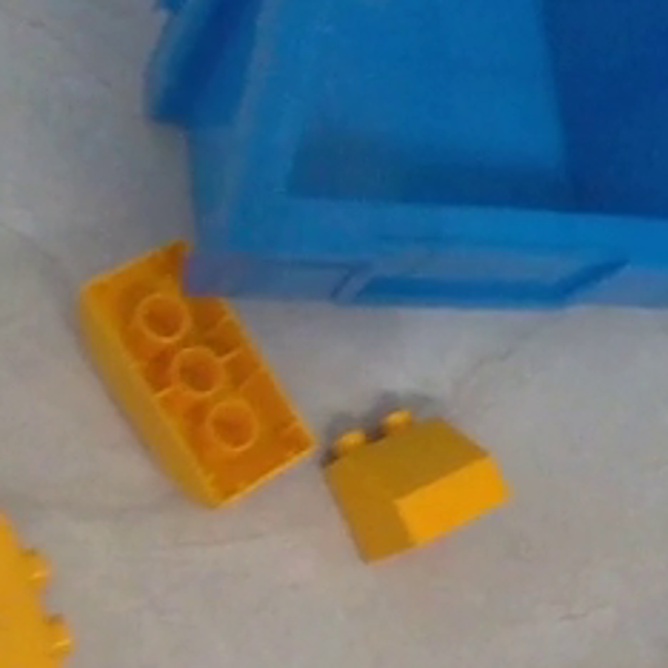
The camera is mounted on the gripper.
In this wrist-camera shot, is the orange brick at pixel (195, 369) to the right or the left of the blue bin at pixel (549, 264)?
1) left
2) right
1
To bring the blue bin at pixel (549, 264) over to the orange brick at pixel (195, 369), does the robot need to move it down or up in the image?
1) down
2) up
1
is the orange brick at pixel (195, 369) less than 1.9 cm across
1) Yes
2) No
2
